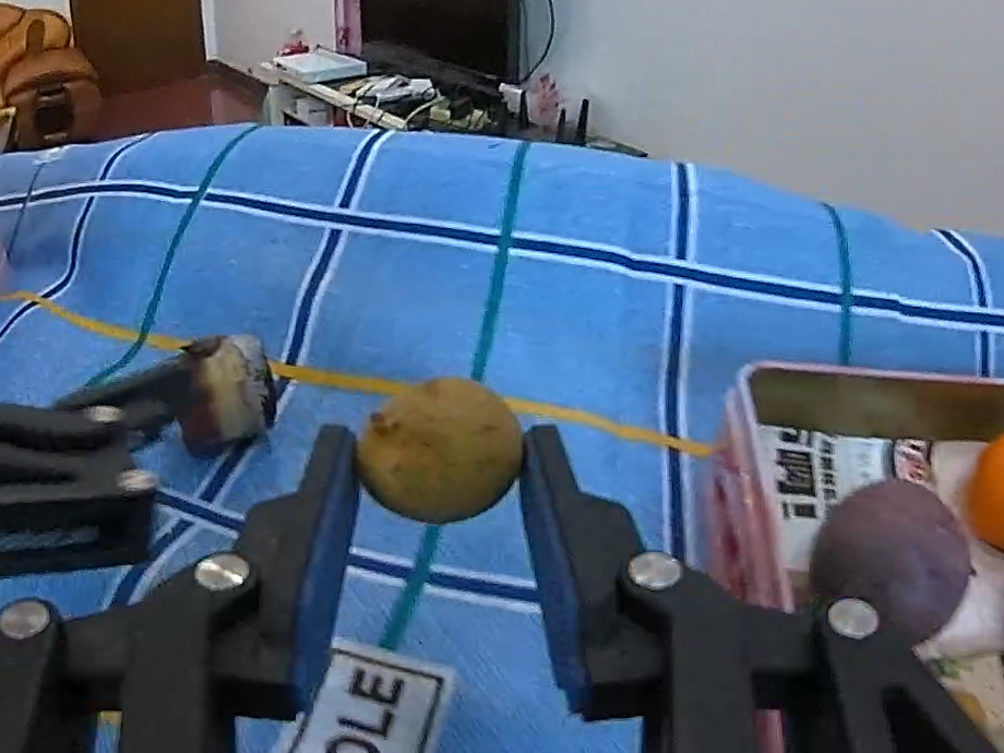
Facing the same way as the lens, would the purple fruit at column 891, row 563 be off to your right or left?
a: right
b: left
a
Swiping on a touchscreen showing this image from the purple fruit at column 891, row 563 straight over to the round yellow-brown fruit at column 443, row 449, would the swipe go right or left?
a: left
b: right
a
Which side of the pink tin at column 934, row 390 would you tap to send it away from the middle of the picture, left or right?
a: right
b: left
b
